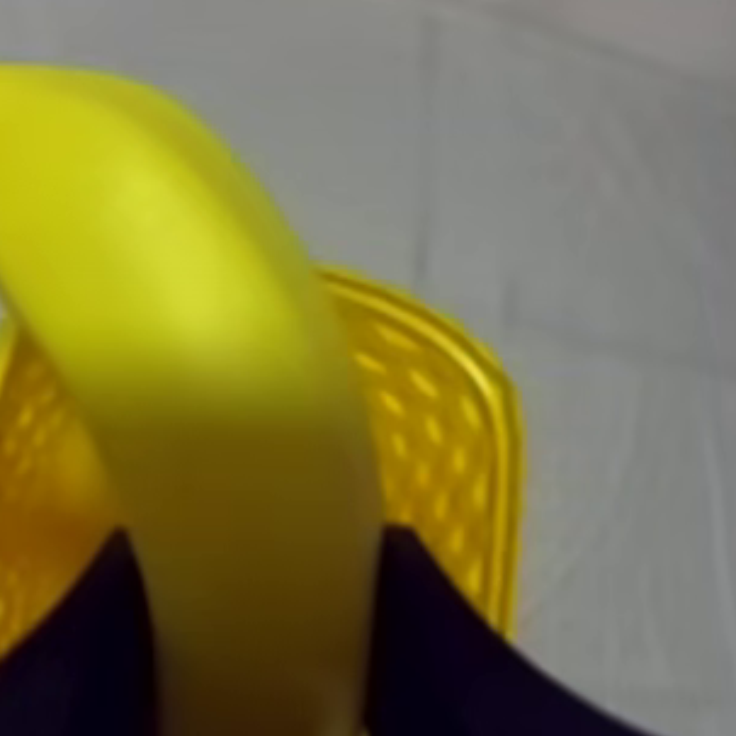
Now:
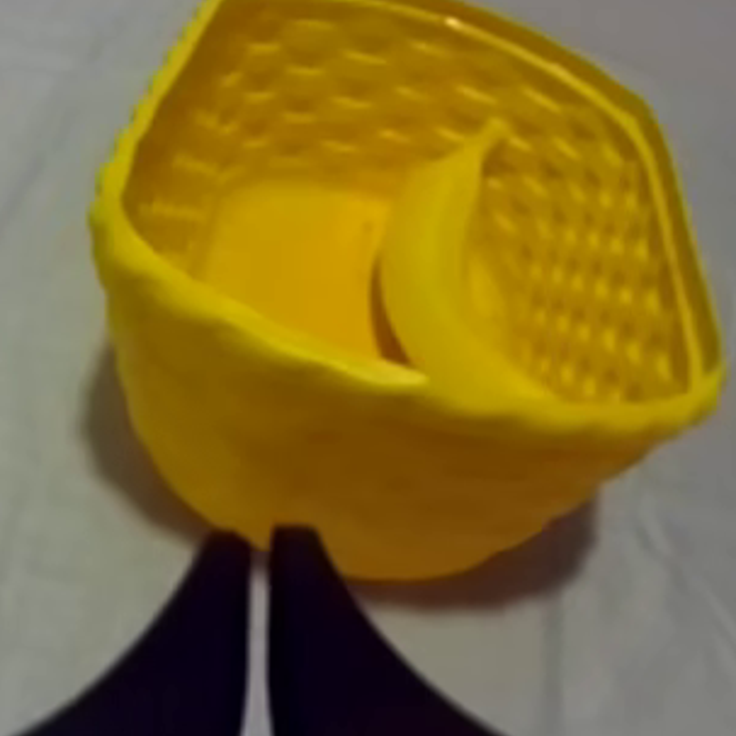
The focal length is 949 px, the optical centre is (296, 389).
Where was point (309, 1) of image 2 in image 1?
hidden
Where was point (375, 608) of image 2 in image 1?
out of view
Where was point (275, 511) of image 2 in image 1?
out of view
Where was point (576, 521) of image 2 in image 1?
out of view
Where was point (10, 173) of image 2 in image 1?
out of view
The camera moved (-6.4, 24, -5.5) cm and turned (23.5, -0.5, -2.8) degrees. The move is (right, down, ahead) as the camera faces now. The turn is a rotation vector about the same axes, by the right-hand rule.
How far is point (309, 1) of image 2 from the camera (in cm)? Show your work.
Same point in image 1: hidden, so can't triangulate
Depth by eye: about 34.9 cm
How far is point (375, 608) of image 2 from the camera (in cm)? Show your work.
Same point in image 1: out of view, so can't triangulate
Depth by eye: about 29.4 cm
